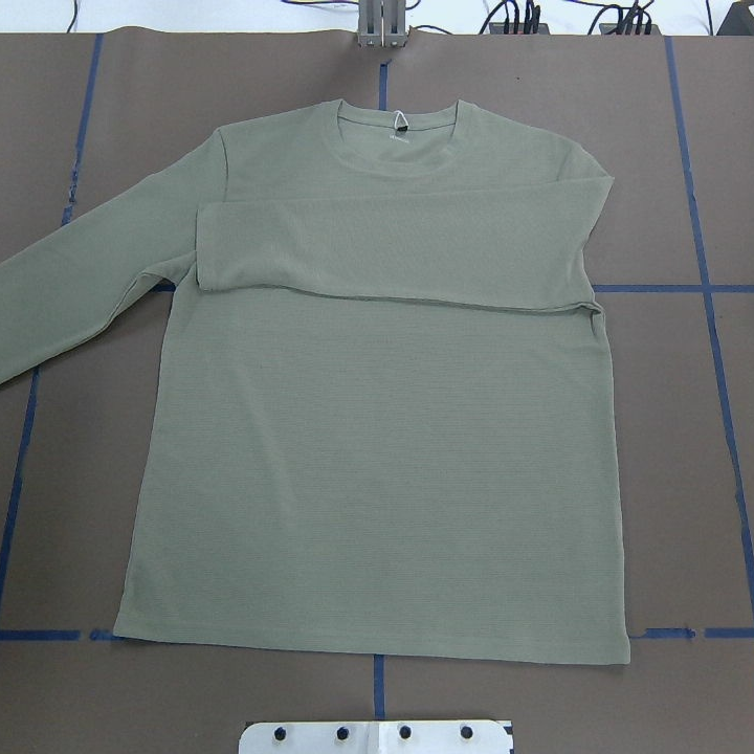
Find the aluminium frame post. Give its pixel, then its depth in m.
(381, 24), 0.989 m
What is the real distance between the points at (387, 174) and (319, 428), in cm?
35.4
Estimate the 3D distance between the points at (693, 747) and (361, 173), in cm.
75.3
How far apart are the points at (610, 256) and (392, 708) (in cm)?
58.8
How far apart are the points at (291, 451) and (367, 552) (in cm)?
14.1
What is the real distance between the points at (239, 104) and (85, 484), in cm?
53.7
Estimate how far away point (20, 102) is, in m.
0.990
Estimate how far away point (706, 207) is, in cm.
94.3
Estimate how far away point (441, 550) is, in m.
0.785
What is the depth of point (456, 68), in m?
1.024
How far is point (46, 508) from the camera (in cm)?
79.8
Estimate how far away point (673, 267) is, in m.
0.915
